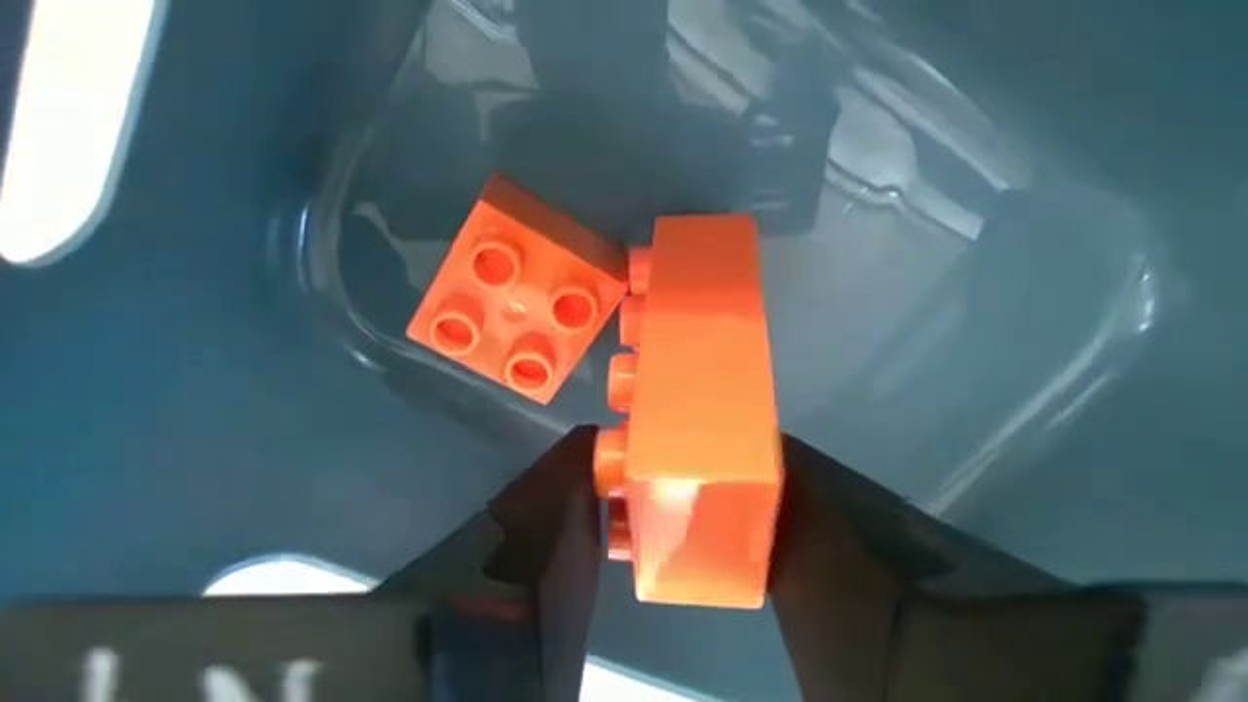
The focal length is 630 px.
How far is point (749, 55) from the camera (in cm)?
12.5
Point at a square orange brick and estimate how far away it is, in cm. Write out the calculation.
Position in the image: (519, 293)
Opposite edges: (480, 373), (569, 218)
Size in the image = sqrt((569 - 480)^2 + (373 - 218)^2) = 179 px
Physical size: about 3.6 cm
Distance from the camera = focal length * physical size / size in the image = 630 * 3.6 / 179 = 12.7 cm
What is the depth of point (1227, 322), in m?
0.132
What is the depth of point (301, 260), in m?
0.138
